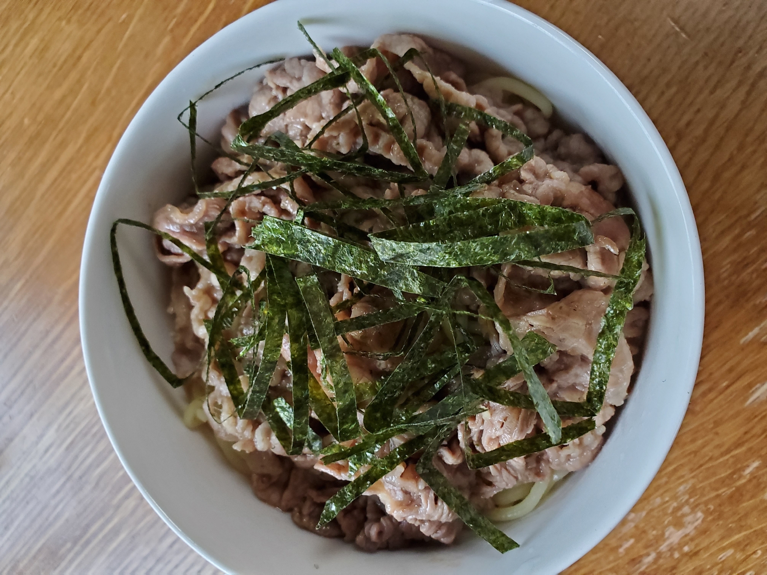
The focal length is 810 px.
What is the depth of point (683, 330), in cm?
22.0
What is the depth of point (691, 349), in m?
0.217
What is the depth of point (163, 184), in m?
0.271
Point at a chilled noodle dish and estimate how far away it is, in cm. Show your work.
Position in the image: (402, 293)
Edges: (299, 24), (514, 546)
Size in pixels = √((514 − 299)² + (546 − 24)²) = 565 px
Physical size ≈ 16.8 cm
Distance from the camera = focal length × physical size ÷ size in pixels = 810 × 16.8 ÷ 565 = 24.1 cm
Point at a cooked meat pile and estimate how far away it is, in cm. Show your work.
Position in the image: (510, 287)
Edges: (406, 34), (414, 540)
Size in pixels = √((414 − 406)² + (540 − 34)²) = 506 px
Physical size ≈ 15.5 cm
Distance from the camera = focal length × physical size ÷ size in pixels = 810 × 15.5 ÷ 506 = 24.8 cm
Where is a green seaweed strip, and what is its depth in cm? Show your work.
Position in the image: (485, 247)
Edges: (379, 256), (593, 237)
Size in pixels = √((593 − 379)² + (256 − 237)²) = 215 px
Physical size ≈ 5.7 cm
Distance from the camera = focal length × physical size ÷ size in pixels = 810 × 5.7 ÷ 215 = 21.5 cm
